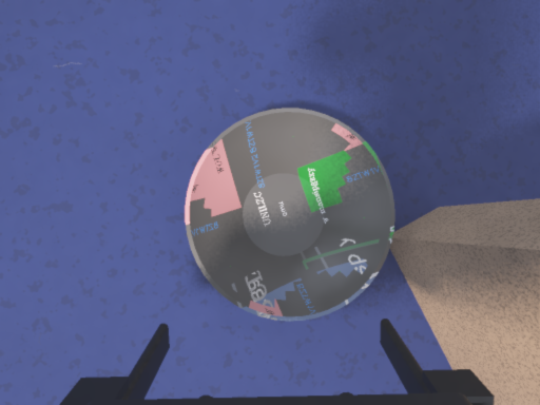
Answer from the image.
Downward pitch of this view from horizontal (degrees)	82
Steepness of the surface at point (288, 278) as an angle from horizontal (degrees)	45
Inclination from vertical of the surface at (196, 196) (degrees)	37
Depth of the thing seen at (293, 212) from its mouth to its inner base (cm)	2.8
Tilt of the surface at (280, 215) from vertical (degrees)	90
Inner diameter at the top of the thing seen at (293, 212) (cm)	9.8
